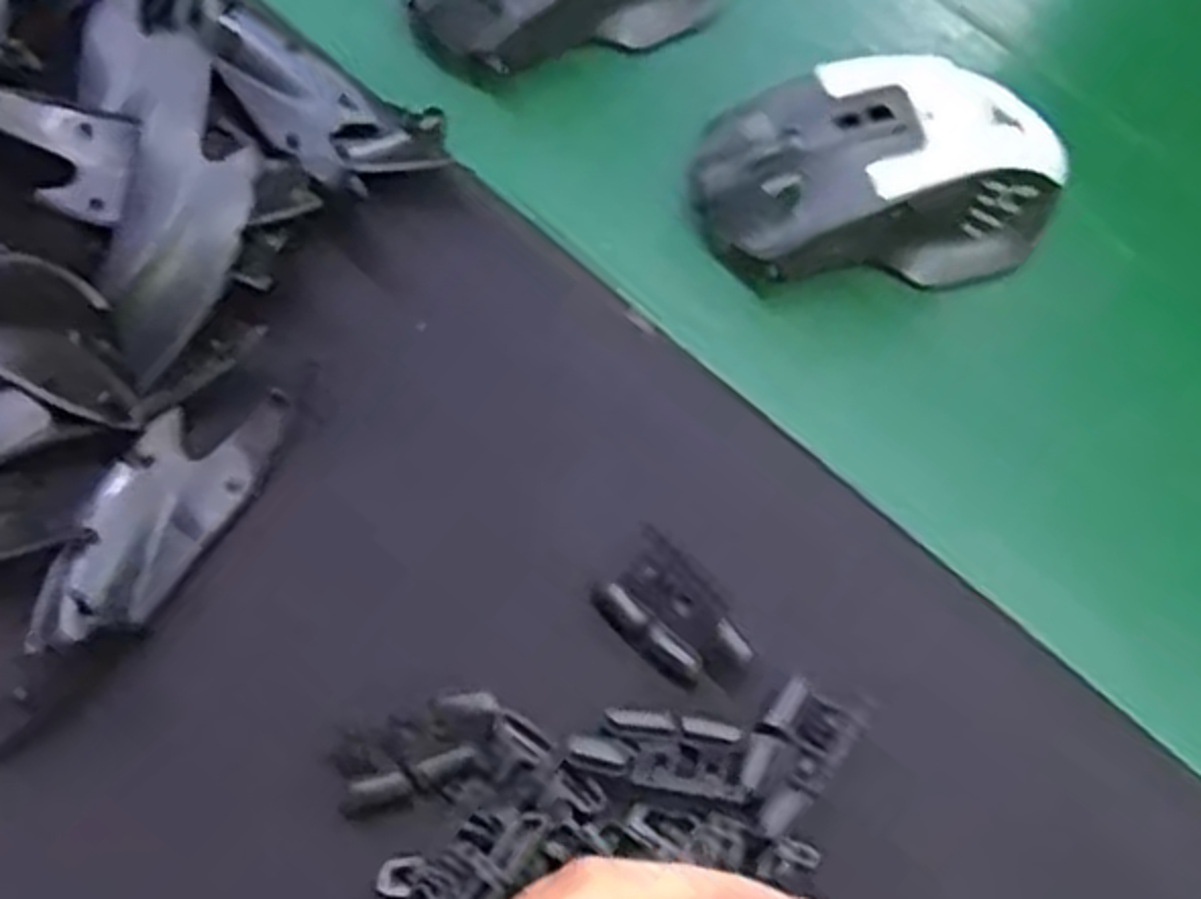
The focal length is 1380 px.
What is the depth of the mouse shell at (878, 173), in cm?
42.4
